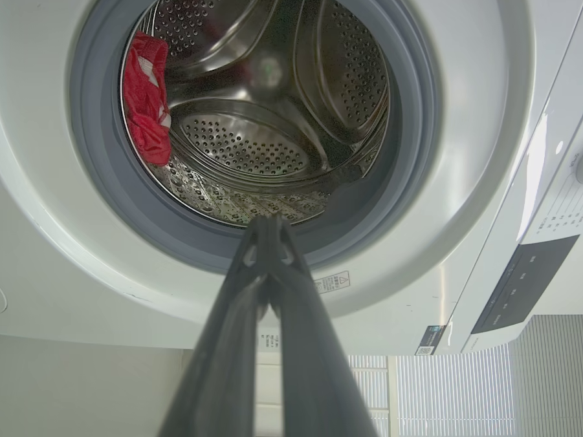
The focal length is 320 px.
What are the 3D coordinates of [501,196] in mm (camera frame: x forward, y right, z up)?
(322, 205, 21)

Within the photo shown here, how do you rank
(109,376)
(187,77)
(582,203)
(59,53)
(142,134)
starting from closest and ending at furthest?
(59,53)
(582,203)
(142,134)
(187,77)
(109,376)

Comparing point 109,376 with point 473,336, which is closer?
point 473,336

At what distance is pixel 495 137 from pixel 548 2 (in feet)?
0.357

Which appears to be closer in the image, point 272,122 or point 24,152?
point 24,152

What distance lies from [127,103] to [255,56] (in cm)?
30.9

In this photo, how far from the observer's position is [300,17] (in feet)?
1.839

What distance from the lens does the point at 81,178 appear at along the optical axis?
326mm

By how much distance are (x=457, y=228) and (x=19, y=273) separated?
1.708 ft

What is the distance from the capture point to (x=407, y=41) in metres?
0.253

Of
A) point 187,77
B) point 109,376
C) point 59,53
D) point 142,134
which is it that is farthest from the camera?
point 109,376

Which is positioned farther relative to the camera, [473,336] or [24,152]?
[473,336]

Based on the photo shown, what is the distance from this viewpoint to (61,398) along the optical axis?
0.703m

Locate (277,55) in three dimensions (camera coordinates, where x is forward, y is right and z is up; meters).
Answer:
(0.603, -0.027, 0.315)

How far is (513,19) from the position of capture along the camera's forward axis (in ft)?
0.772

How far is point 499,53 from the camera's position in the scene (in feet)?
0.844

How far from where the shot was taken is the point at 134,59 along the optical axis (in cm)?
39.5

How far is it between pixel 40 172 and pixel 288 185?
1.688 feet

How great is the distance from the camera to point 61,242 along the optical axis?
0.354 metres

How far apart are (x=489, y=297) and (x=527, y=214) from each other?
0.398 ft

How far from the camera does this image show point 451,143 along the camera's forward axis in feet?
0.998

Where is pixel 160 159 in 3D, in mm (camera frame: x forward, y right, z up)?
(441, -187, 84)

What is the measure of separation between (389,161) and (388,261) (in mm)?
123
